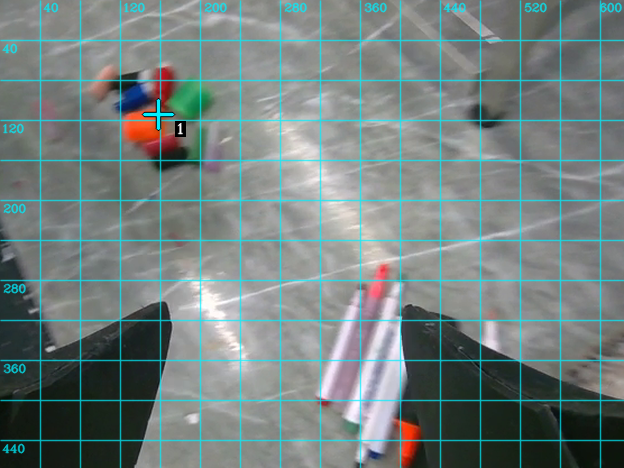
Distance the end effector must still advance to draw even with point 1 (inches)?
roughly 9.9 inches
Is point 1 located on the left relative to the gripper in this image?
yes
